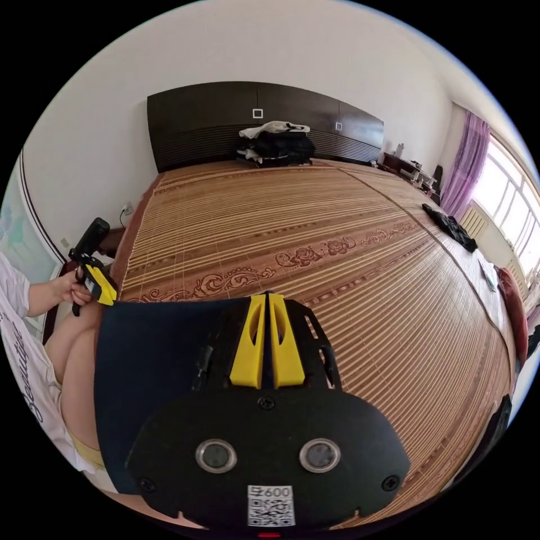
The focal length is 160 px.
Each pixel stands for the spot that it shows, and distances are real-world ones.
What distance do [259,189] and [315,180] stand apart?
0.293 meters

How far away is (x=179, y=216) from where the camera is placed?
1.378ft

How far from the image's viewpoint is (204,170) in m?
0.747

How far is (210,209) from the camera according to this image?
0.443 m

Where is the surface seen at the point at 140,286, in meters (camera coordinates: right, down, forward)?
(-0.274, 0.020, 0.269)

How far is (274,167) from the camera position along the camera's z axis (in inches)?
28.18

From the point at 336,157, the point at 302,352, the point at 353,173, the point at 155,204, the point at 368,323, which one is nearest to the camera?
the point at 302,352

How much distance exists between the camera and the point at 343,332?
0.238 metres

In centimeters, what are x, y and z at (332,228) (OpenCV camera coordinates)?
(17.1, -13.2, 40.9)

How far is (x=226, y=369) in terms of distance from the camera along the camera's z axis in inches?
2.43

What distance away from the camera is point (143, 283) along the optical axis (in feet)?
0.898

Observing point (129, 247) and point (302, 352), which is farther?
point (129, 247)

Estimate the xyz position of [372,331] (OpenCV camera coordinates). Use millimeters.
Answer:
(180, 97, 238)

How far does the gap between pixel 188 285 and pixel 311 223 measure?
345mm

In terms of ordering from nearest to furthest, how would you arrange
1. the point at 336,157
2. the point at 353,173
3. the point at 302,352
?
1. the point at 302,352
2. the point at 353,173
3. the point at 336,157

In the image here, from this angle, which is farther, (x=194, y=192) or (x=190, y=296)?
(x=194, y=192)

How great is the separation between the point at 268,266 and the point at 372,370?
0.267 m

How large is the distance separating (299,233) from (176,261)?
0.985ft

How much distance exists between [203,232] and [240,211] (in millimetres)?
132

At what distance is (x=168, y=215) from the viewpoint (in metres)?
0.422

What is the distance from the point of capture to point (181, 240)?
14.03 inches

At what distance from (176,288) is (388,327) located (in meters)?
0.411

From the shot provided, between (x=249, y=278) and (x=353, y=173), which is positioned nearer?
(x=249, y=278)
